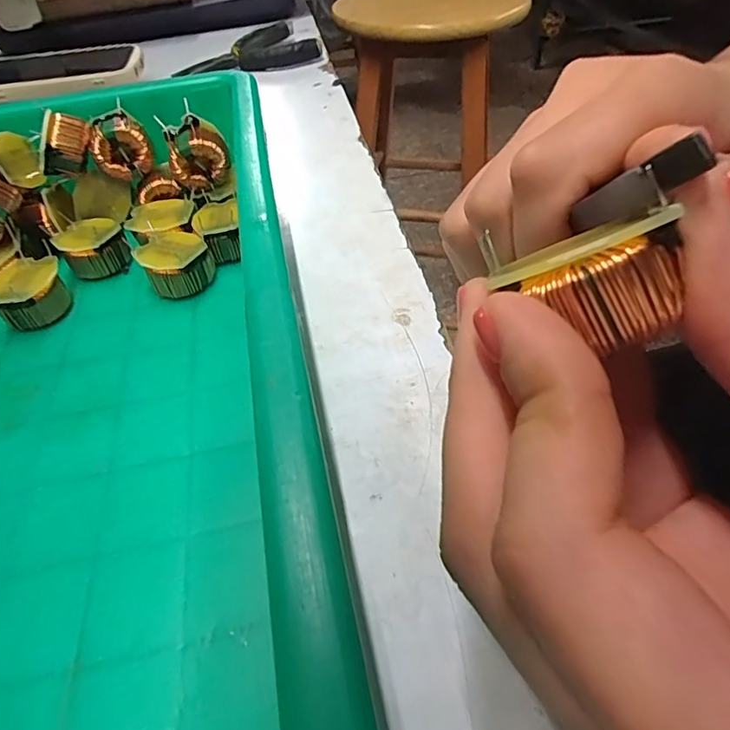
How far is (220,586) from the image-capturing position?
5.27 inches

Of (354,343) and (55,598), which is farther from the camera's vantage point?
(354,343)

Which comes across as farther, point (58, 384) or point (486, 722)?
point (58, 384)

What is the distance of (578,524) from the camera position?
0.063 meters

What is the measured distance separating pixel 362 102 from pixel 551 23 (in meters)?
2.133

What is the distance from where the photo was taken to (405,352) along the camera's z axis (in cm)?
19.0

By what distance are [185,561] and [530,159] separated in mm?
137

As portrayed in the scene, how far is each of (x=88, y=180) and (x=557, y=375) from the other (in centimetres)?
25.1

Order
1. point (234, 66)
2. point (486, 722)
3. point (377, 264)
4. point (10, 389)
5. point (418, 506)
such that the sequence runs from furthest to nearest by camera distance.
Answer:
point (234, 66), point (377, 264), point (10, 389), point (418, 506), point (486, 722)

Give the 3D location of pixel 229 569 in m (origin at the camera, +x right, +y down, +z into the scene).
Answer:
(-0.037, 0.055, 0.137)

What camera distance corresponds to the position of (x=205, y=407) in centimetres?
17.4

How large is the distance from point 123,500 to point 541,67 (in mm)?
2897

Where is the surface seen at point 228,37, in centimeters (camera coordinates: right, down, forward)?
(-15.0, -36.1, 53.1)

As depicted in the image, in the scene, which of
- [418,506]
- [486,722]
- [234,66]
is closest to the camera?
[486,722]

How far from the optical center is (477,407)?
89mm

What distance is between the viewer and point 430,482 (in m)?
0.154

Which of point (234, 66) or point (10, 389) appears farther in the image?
point (234, 66)

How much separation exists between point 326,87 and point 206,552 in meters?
0.365

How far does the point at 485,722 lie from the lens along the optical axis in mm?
114

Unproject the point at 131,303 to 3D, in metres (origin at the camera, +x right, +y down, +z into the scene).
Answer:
(-0.104, -0.028, 0.216)

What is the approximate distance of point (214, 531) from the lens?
14.4 cm

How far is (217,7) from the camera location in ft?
1.660

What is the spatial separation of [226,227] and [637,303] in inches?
7.01
